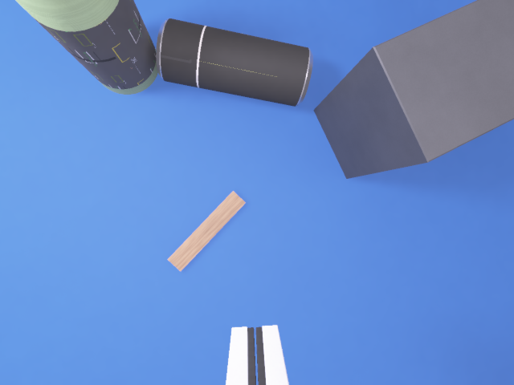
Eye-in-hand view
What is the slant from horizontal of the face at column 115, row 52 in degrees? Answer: roughly 90 deg
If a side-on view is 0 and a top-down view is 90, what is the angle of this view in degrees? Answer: roughly 84 deg
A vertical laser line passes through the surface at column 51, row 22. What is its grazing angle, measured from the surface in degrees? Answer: roughly 0 deg
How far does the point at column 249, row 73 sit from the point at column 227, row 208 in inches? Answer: roughly 5.0 in
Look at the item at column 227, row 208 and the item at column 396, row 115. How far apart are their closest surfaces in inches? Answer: roughly 4.1 in
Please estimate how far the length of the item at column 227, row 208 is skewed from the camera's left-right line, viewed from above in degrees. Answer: roughly 47 deg
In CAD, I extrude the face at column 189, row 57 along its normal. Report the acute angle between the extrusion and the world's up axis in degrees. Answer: roughly 27 deg
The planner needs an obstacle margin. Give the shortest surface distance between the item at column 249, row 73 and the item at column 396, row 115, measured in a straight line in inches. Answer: roughly 0.7 in
